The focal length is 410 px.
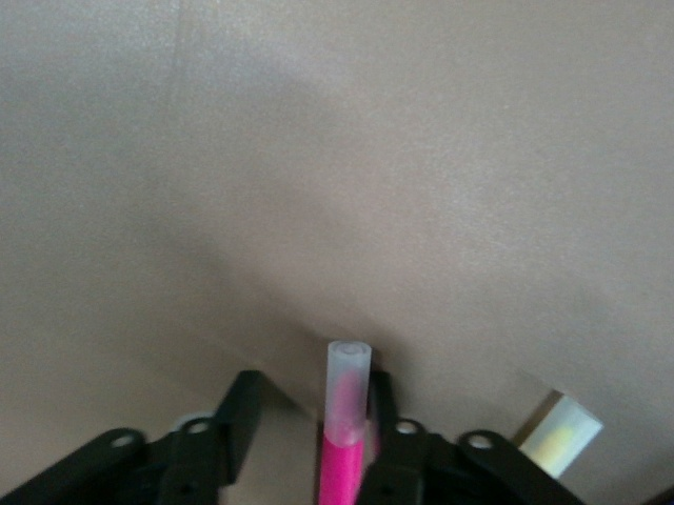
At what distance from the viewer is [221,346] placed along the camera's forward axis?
147 mm

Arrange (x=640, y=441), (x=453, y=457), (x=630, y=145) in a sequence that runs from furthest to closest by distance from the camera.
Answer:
1. (x=640, y=441)
2. (x=630, y=145)
3. (x=453, y=457)

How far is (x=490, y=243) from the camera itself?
139 millimetres

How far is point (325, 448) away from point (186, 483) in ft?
0.224

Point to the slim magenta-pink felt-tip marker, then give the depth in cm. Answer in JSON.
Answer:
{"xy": [342, 443], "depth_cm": 14.2}

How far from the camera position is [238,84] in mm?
129

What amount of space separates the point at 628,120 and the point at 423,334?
9.6 centimetres

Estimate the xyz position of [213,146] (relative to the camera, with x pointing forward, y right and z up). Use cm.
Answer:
(13.3, -4.1, 3.6)

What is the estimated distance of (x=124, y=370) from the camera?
0.149 m

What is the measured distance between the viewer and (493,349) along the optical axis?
0.147 meters

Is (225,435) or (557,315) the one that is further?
(557,315)

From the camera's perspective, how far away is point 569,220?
0.449ft

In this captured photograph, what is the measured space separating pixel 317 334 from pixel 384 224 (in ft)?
0.149

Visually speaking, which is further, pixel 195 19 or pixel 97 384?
pixel 97 384

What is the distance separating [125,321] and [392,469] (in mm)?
107

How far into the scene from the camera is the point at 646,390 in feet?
0.490

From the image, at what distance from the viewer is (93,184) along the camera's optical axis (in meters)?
0.136

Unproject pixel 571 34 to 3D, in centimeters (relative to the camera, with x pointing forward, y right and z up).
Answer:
(12.5, 7.2, 6.9)
